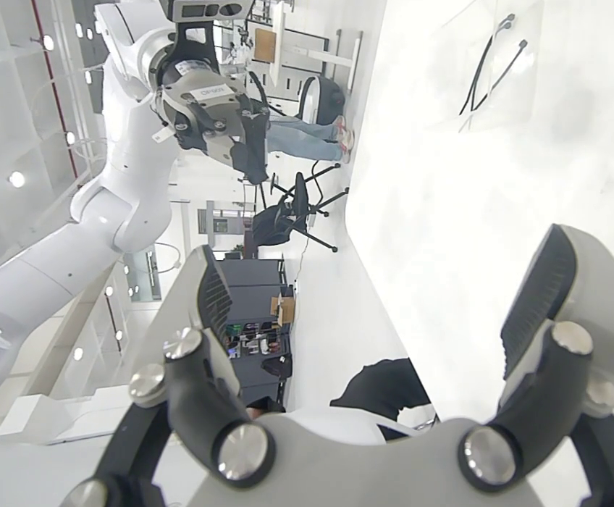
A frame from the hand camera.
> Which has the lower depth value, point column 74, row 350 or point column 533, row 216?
Looking at point column 74, row 350 and point column 533, row 216, the camera sits closer to point column 533, row 216.
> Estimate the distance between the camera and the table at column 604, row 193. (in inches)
The table at column 604, row 193 has a depth from the camera of 6.3 inches.
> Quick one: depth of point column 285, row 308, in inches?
Measured from the camera, point column 285, row 308 is 188.7 inches away.
